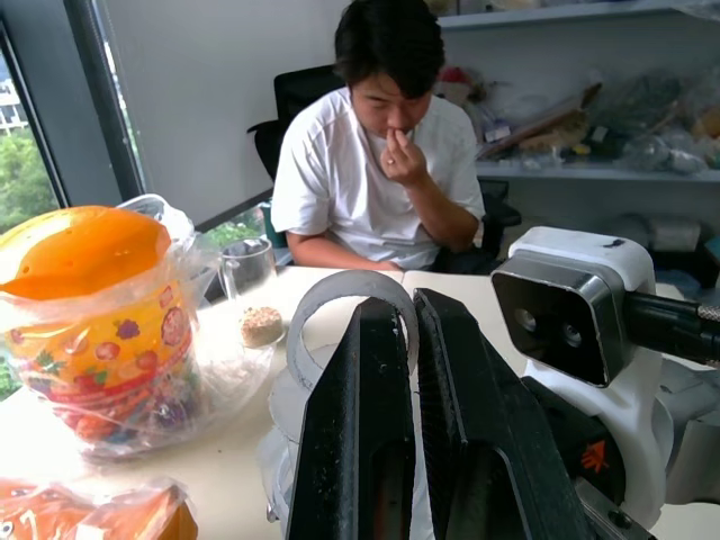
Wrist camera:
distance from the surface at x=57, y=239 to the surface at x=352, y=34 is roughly 62.5 cm
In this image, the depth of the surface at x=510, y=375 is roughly 7.1 cm.
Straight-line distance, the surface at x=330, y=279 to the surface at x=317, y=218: 92.2 cm.
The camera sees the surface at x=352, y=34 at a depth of 77.7 cm.
